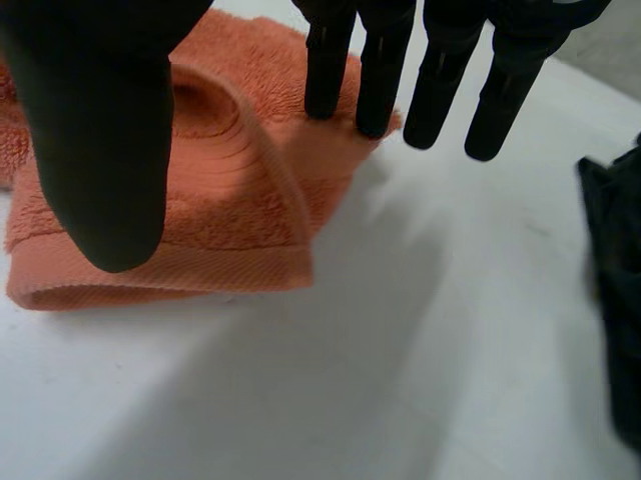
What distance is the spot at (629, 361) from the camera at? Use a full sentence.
The distance between the lens and the spot at (629, 361) is 19.1cm.
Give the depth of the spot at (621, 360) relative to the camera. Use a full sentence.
The estimated depth of the spot at (621, 360) from the camera is 19.4cm.
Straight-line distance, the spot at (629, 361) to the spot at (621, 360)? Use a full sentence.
The spot at (621, 360) lies at a distance from the spot at (629, 361) of about 0.3cm.
